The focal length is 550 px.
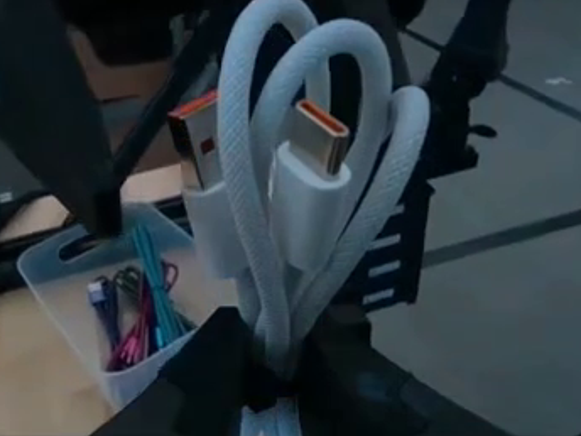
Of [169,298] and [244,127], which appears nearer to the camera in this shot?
[244,127]

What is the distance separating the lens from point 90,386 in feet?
1.49

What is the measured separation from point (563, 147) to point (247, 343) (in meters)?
2.88

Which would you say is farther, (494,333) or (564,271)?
(564,271)

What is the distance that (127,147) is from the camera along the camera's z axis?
1.774 feet

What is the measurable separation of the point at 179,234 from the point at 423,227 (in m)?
0.32

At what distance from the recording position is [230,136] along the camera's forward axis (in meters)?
0.08

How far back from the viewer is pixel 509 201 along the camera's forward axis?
2284 mm

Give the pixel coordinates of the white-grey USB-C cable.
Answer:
(298, 190)

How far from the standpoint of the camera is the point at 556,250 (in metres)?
1.95

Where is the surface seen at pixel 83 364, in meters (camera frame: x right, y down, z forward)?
(-0.190, 0.134, 0.476)

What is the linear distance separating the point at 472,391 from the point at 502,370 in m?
0.12

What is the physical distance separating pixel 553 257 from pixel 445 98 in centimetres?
144.1

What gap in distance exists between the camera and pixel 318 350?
0.281ft

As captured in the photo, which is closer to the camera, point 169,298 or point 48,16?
point 48,16

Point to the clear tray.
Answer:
[56,271]

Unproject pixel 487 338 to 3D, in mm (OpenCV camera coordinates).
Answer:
(553, 346, 1613)

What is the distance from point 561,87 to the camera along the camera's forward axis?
3308mm

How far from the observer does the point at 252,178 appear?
0.08 metres
